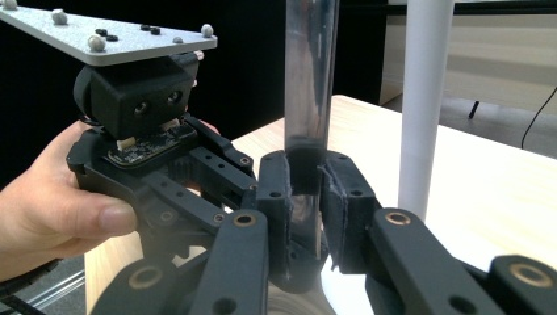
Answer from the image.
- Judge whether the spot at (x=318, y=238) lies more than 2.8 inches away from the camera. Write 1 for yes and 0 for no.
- 1
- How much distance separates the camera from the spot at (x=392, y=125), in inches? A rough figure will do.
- 21 inches.
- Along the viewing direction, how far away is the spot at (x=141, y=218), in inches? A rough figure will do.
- 5 inches.
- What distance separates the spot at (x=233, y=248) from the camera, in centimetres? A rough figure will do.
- 6 centimetres.
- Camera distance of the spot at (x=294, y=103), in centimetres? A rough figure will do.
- 10 centimetres.
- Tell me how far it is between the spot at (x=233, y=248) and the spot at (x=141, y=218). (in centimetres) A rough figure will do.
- 9 centimetres.
